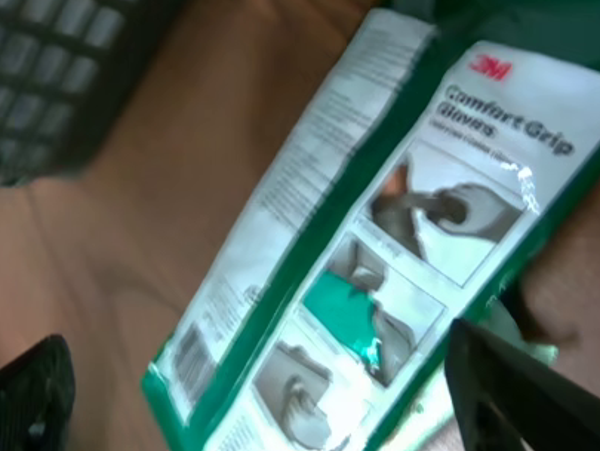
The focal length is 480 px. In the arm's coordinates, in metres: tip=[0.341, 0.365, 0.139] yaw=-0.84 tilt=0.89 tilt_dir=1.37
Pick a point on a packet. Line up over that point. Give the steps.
Packet: at (520, 54)
Spot straight below the gripper: (417, 343)
Error right in the image ≈ 0.047 m
Error up in the image ≈ 0.105 m
Image right, in the arm's axes = (cos(yaw), sin(yaw)) = (cos(-0.84), sin(-0.84)) = (0.667, -0.745)
Image up, in the arm's axes = (-sin(yaw), cos(yaw)) = (0.745, 0.667)
Move = error right × image right + error up × image up = 0.047 × (0.667, -0.745) + 0.105 × (0.745, 0.667) = (0.110, 0.035) m
New position = tip + move = (0.341, 0.365) + (0.110, 0.035) = (0.451, 0.400) m
Distance to move = √(0.110² + 0.035²) = 0.115 m
Lined up to begin with (within 0.02 m)? 0.115 ≥ 0.02, so no
